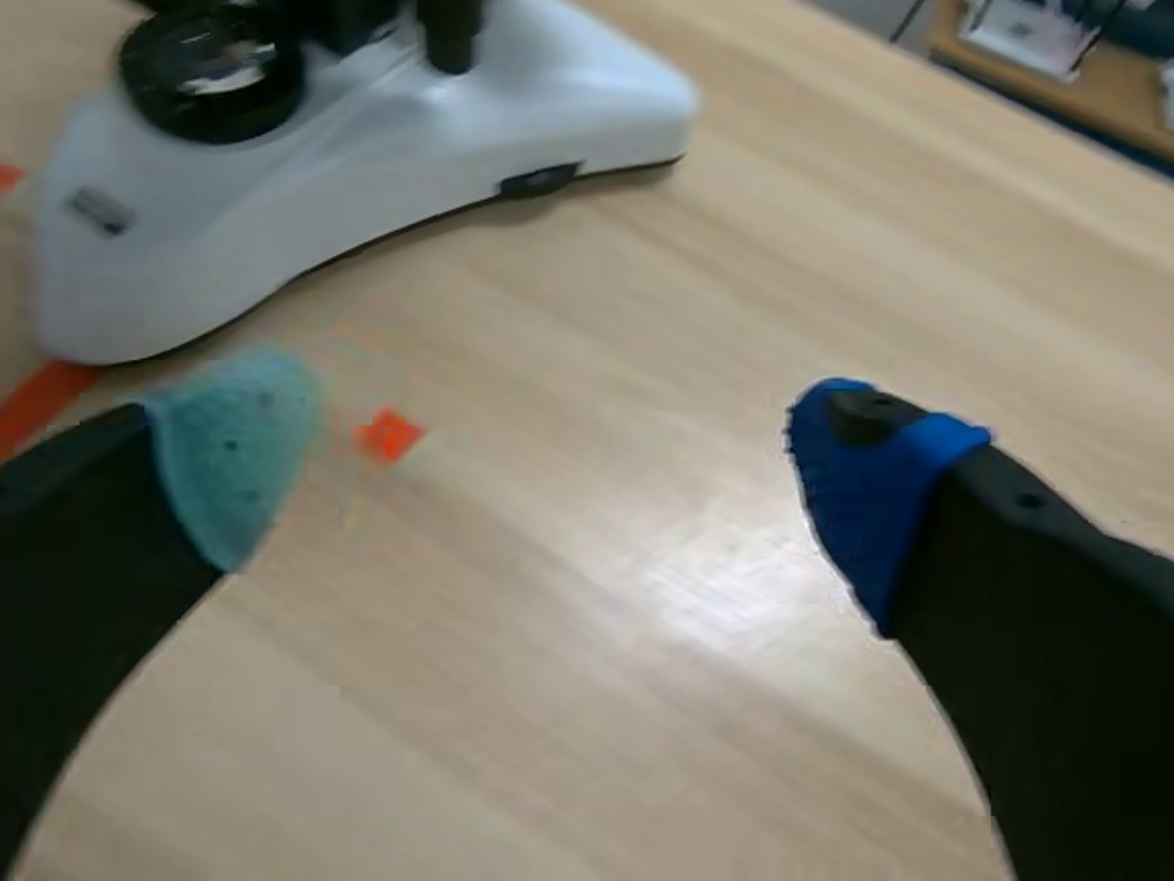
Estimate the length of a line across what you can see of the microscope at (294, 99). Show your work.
True span ~ 24.6 cm
Opposite edges: (63, 132), (643, 50)
Span in the image = sqrt((643 - 63)**2 + (132 - 50)**2) = 586 px
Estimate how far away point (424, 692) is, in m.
0.27
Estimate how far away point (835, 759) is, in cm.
28.2
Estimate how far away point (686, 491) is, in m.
0.33
